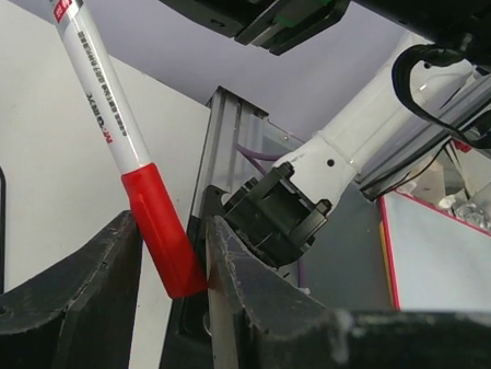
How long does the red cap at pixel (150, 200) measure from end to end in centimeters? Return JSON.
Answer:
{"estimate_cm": 3.7}
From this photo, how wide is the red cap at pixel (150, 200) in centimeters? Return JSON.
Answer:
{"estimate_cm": 1.1}
